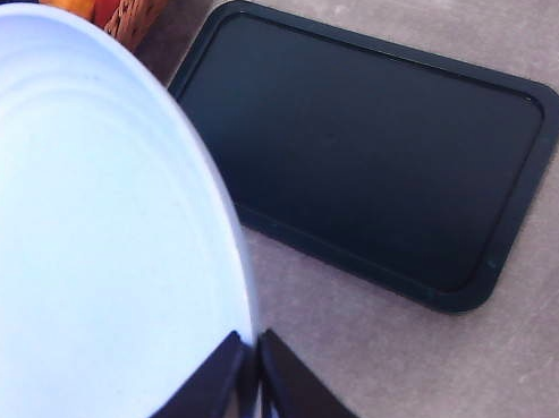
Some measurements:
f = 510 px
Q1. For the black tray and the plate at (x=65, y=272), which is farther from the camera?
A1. The black tray, by depth.

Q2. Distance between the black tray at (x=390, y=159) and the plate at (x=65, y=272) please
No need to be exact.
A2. They're about 24 cm apart.

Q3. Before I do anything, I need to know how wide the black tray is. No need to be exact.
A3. I'd say 16 cm.

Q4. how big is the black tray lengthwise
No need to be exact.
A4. 26 cm.

